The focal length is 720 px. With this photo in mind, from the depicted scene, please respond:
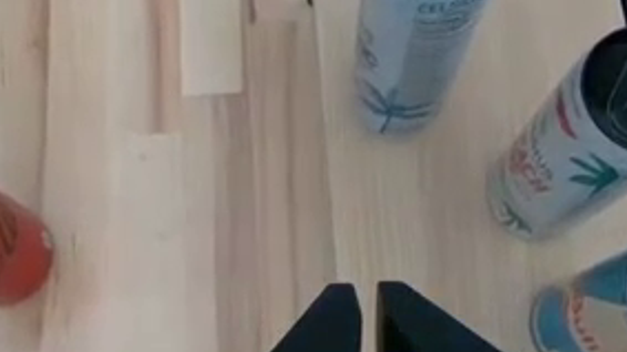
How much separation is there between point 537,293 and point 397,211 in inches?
3.62

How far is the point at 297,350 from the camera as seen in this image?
8.0 cm

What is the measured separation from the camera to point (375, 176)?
43.3cm

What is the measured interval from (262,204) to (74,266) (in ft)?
0.417

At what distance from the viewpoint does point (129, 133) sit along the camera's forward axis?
48.7 cm

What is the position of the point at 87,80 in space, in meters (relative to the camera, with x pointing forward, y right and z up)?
(0.499, -0.156, 0.066)

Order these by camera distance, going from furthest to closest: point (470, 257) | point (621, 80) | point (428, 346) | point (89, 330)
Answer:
point (89, 330) > point (470, 257) > point (621, 80) > point (428, 346)

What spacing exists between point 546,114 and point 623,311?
88 millimetres

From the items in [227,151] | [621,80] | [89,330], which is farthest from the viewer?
[227,151]

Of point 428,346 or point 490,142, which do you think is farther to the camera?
point 490,142

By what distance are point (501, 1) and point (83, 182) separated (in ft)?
0.976

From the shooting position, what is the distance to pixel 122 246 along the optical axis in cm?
46.5

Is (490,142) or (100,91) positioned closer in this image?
(490,142)

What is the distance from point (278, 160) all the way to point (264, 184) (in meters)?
0.019

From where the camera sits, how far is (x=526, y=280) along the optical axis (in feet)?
1.362

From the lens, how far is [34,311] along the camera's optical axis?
45.3cm

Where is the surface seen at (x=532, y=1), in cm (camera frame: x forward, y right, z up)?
(46.5, 14.0, 11.2)

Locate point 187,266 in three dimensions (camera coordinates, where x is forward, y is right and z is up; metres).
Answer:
(0.461, -0.081, -0.058)

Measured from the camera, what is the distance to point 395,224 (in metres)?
0.425

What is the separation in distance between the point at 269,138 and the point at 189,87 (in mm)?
67

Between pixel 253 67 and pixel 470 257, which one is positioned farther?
pixel 253 67

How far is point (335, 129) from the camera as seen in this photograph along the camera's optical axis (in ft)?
1.449

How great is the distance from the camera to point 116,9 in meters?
0.514
